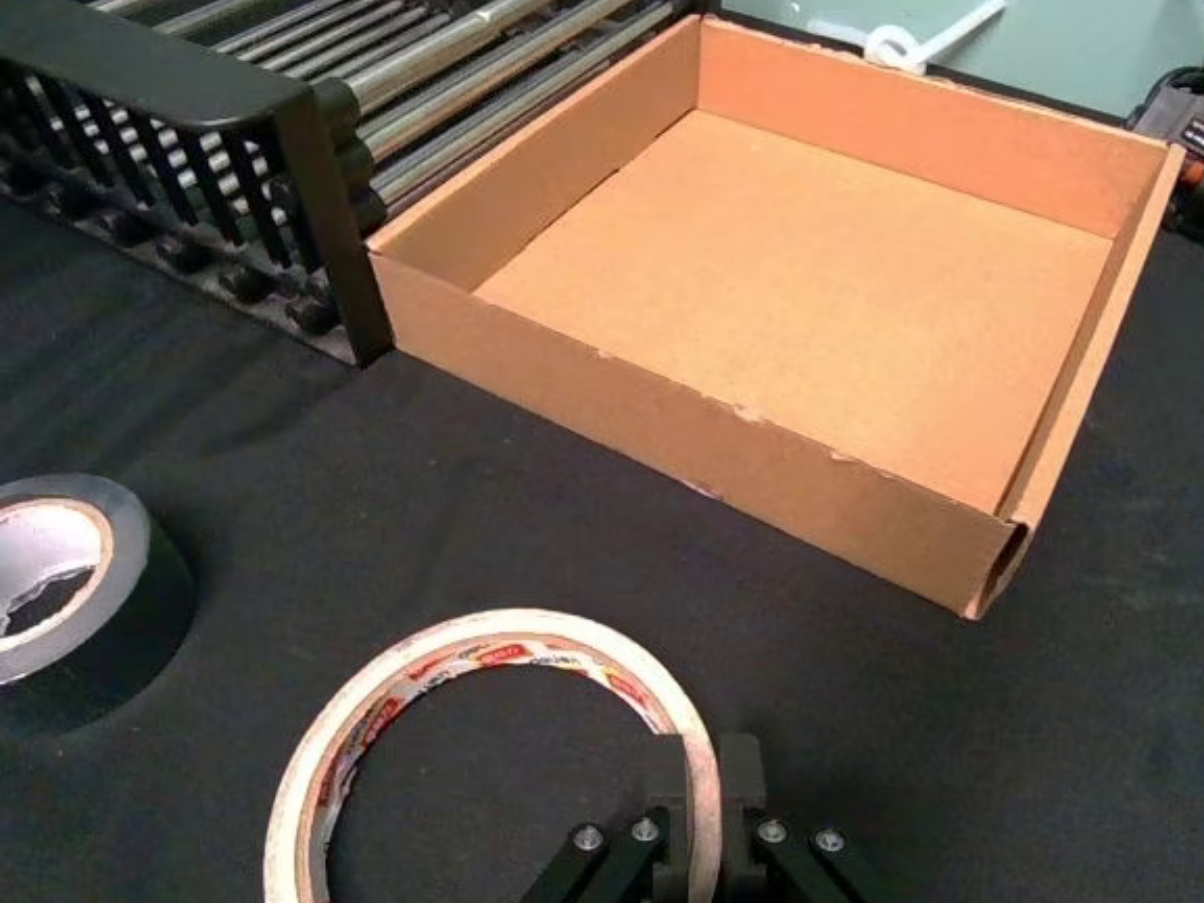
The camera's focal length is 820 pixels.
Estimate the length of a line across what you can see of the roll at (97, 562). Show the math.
Real span ≈ 5.8 cm
Edge pixels: (97, 478), (97, 718)
Span in the image = 718 - 478 = 240 px
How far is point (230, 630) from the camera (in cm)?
20.4
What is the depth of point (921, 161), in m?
0.333
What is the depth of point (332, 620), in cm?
20.6
